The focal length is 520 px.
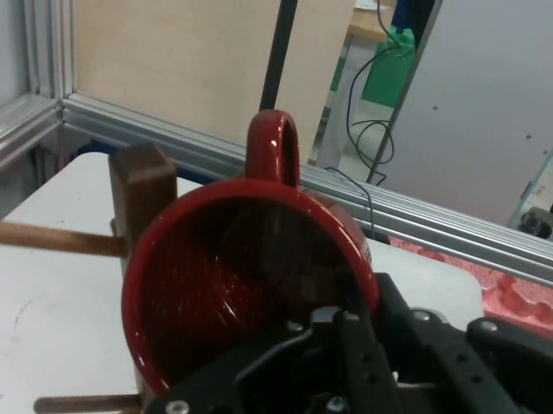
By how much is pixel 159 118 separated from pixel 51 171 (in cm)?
26.6

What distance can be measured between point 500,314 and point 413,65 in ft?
1.71

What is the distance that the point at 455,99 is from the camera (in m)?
1.00

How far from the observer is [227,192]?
17.2 cm

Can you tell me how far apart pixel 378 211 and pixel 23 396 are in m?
0.62

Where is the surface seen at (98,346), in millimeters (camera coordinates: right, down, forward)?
(-176, 138, 517)

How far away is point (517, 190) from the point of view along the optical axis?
1062 millimetres

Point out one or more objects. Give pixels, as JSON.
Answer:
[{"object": "wooden mug tree", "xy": [142, 194]}]

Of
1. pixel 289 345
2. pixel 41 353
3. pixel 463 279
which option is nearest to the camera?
pixel 289 345

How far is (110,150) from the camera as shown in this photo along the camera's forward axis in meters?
1.00

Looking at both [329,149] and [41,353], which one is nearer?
[41,353]

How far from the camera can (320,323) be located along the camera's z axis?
14.1 cm

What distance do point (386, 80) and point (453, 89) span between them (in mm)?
1778

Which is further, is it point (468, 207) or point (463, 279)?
point (468, 207)

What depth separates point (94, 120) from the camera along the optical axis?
3.135 ft

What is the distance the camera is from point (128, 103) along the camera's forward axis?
1.01 metres

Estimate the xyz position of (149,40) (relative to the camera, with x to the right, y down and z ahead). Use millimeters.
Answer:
(-228, -297, 937)

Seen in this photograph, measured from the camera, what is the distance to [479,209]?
3.613 ft
